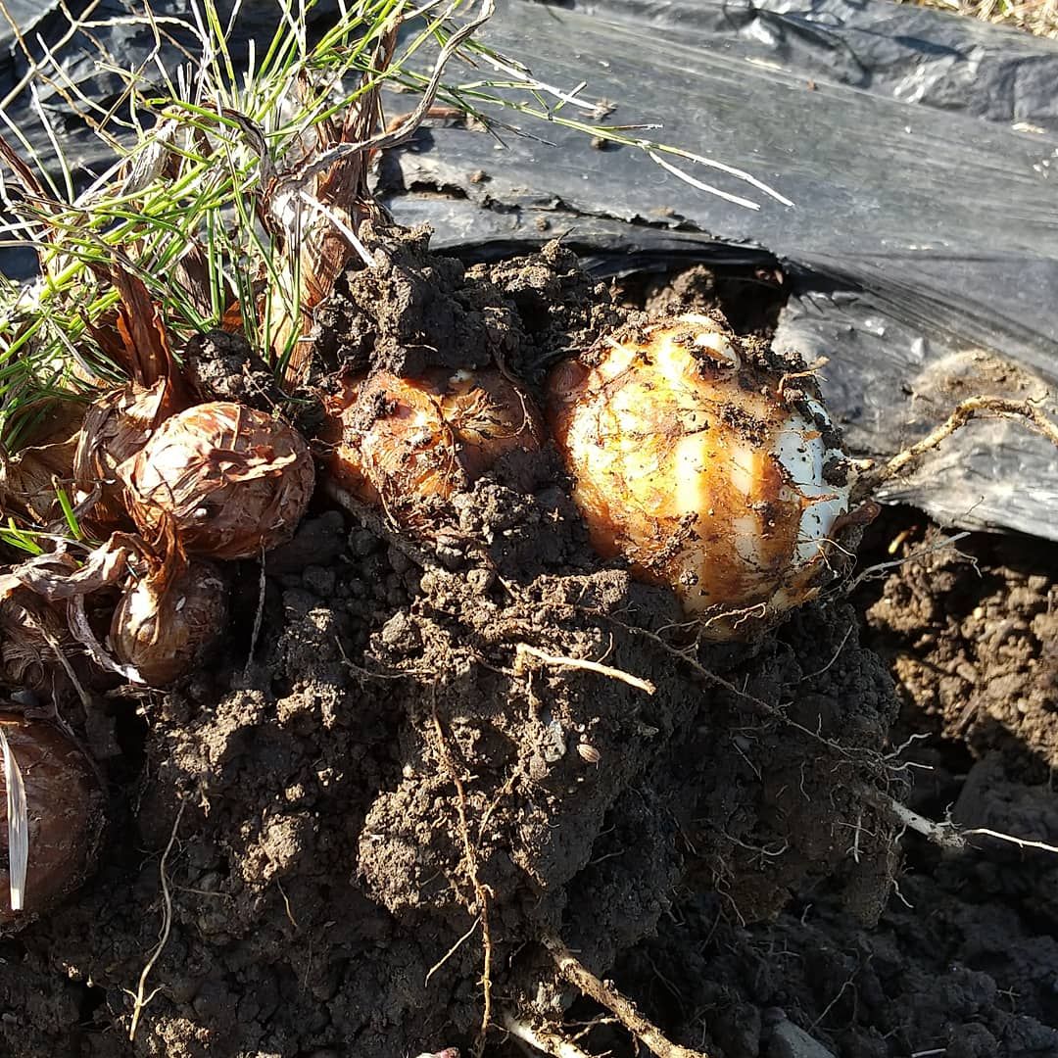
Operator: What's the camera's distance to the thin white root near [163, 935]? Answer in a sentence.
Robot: In camera coordinates, the thin white root near [163, 935] has a depth of 0.352 m.
